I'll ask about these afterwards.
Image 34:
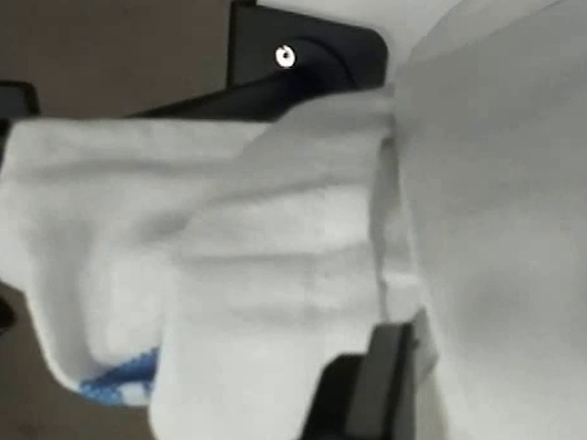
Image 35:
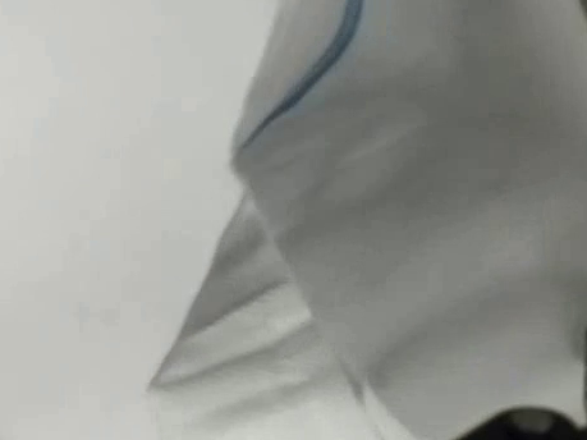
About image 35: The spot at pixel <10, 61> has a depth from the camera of 63 centimeters.
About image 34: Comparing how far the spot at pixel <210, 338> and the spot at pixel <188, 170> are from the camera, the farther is the spot at pixel <188, 170>.
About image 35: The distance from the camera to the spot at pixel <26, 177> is 64 centimeters.
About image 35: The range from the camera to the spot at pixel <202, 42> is 63 centimeters.
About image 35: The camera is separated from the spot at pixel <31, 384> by 67 centimeters.
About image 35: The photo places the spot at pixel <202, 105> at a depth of 64 centimeters.
